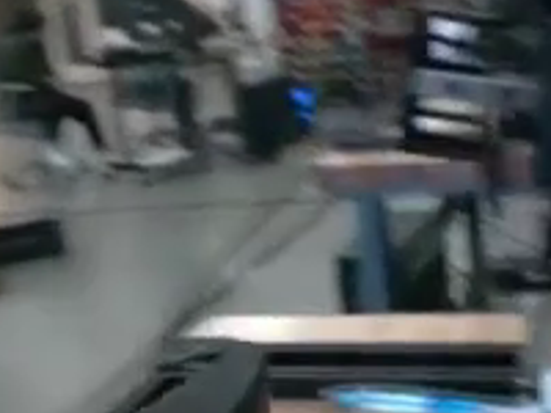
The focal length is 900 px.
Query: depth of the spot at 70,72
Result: approx. 5064mm
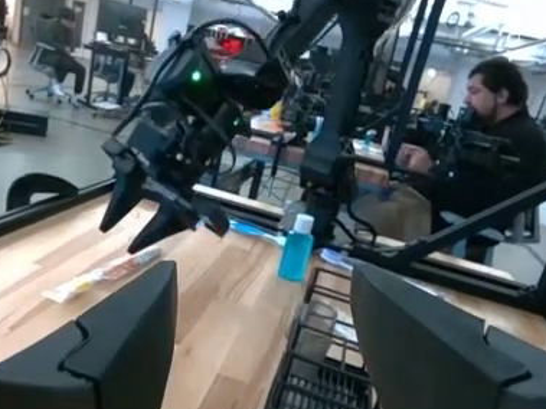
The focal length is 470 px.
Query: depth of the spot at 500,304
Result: approx. 737mm
